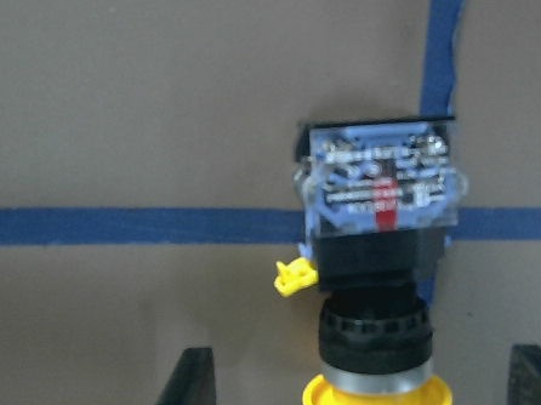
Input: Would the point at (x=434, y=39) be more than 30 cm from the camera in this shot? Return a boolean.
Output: False
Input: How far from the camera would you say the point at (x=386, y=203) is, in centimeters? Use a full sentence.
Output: In camera coordinates, the point at (x=386, y=203) has a depth of 12.2 cm.
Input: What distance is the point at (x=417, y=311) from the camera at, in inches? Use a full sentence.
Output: The z-distance from the camera to the point at (x=417, y=311) is 5.3 in.
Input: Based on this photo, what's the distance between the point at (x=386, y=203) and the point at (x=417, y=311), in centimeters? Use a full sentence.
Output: Going straight from the point at (x=386, y=203) to the point at (x=417, y=311) covers 3.1 cm.
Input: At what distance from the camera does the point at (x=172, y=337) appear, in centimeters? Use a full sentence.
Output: The point at (x=172, y=337) is at a depth of 15.8 cm.
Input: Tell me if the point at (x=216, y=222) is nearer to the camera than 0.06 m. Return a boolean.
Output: False
